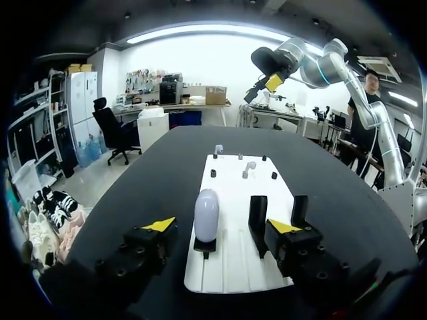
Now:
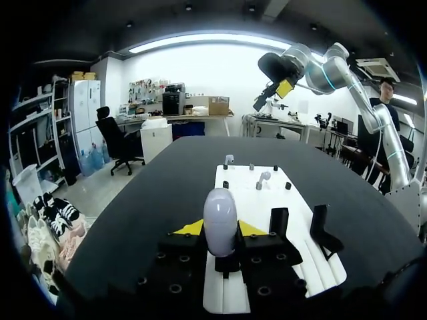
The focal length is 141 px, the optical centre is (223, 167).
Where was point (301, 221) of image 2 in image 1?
[284, 209]
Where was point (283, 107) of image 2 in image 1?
[280, 98]
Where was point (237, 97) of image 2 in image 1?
[234, 87]
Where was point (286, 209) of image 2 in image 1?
[265, 196]
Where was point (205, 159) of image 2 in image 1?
[196, 149]
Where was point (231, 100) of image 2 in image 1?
[228, 90]
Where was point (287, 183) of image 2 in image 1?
[273, 173]
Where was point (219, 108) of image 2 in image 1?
[216, 98]
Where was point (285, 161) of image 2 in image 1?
[274, 151]
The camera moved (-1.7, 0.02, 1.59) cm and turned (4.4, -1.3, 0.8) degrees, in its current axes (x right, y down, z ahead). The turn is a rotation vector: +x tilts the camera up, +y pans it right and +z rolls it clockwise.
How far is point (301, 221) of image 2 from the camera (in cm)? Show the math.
Match in image 1: (284, 209)
Lens distortion: too large to triangulate
Estimated depth ≈ 17.2 cm
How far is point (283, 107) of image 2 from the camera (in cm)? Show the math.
Match in image 1: (280, 98)
Lens distortion: too large to triangulate
Estimated depth ≈ 236.3 cm
